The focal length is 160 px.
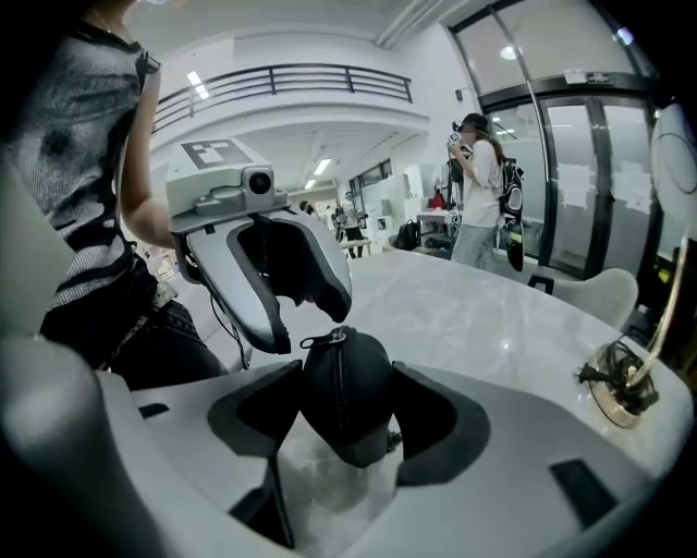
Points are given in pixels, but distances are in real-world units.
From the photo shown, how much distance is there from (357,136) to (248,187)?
4.07 meters

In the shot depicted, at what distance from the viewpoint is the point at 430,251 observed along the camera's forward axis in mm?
2100

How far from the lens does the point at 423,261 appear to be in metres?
0.59

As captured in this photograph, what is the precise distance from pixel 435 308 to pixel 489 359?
15.5 centimetres

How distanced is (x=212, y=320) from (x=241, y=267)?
134.1 cm

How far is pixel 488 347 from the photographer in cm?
21.0

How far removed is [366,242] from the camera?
1.33 metres

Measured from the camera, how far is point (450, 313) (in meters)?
0.31

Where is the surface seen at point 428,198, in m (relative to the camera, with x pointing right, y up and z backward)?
(1.499, 1.574, -2.666)

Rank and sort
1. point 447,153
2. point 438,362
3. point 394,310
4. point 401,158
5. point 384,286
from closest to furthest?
point 438,362, point 394,310, point 384,286, point 447,153, point 401,158

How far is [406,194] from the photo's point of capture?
3.06m

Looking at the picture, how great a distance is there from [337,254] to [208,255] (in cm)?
8.1

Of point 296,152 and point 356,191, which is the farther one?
point 356,191

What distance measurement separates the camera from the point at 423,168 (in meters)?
2.56

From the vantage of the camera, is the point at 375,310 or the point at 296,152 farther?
the point at 296,152

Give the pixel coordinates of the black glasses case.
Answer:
[346, 414]

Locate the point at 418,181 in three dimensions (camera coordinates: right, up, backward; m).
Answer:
(1.363, 1.962, -2.707)

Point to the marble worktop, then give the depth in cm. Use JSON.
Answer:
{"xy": [490, 316], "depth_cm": 26.5}

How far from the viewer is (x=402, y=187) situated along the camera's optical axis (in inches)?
119.37
